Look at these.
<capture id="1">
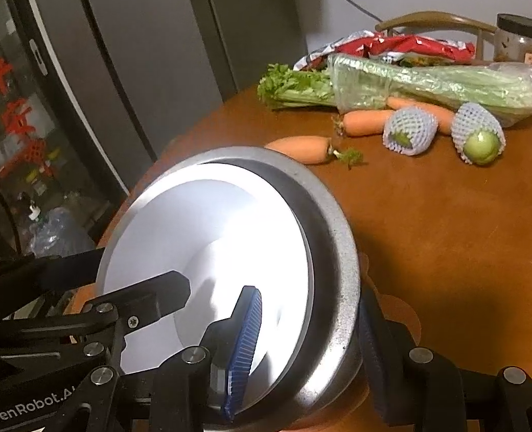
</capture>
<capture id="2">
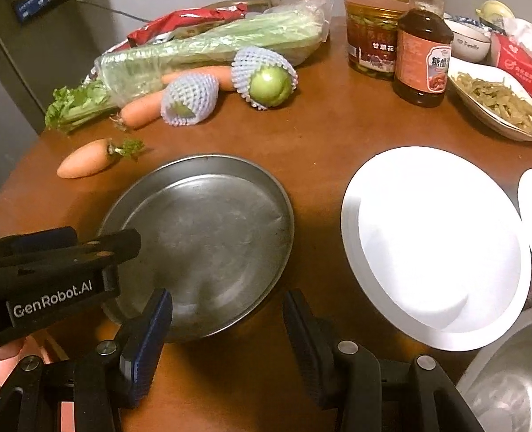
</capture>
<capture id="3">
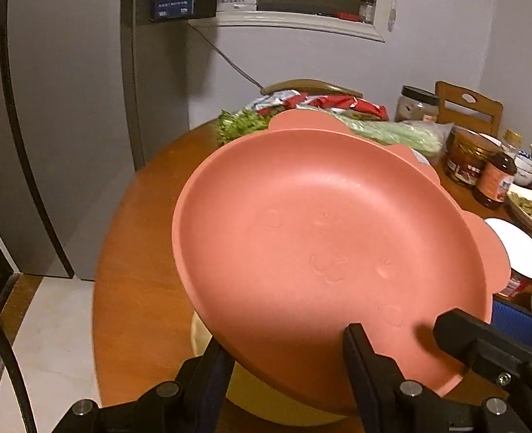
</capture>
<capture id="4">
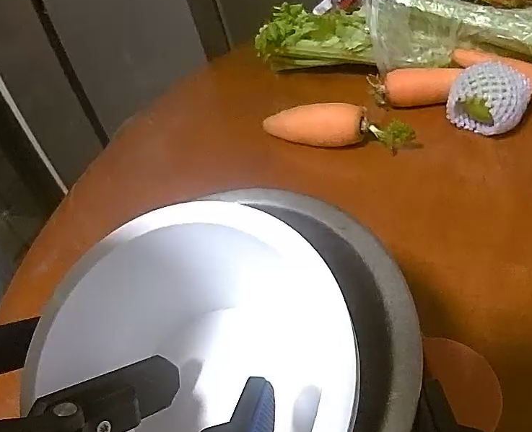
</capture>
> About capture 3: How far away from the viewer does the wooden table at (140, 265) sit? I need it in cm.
28.5 cm
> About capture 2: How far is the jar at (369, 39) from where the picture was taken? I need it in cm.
25.2 cm
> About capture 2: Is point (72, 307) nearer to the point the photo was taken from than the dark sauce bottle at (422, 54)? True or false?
true
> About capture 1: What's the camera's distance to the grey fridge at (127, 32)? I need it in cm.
83.2 cm
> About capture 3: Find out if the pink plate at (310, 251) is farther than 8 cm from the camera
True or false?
true
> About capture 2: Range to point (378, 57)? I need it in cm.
26.4 cm
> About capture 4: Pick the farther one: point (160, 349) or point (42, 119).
point (42, 119)
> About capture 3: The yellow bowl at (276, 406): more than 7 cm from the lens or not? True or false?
true
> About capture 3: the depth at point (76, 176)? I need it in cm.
86.1 cm
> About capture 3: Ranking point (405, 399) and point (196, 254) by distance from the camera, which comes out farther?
point (196, 254)
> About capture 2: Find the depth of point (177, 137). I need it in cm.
26.1 cm
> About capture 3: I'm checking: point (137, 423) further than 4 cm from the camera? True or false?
true
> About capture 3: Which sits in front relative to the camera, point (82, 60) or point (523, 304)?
point (523, 304)
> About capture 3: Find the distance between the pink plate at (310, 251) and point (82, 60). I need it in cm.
87.4 cm
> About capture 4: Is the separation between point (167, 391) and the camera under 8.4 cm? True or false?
false
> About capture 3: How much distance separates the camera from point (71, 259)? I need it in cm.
109.8 cm
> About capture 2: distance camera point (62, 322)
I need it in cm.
15.4 cm
